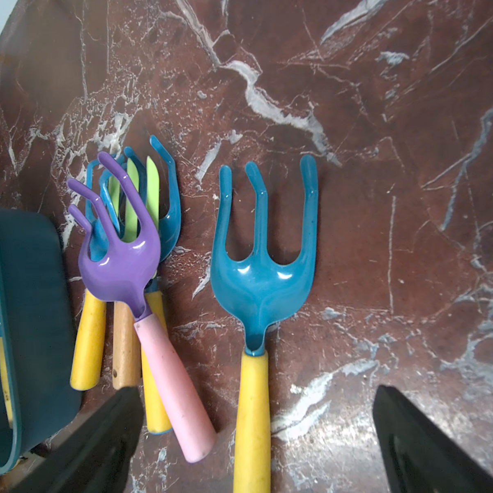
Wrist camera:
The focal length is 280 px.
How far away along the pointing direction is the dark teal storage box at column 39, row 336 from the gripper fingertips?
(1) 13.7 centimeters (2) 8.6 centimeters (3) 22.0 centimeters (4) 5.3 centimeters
1
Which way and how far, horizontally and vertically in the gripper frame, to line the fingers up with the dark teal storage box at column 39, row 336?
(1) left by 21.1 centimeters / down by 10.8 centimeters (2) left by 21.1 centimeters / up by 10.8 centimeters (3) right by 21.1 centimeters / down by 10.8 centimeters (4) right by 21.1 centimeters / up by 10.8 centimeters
1
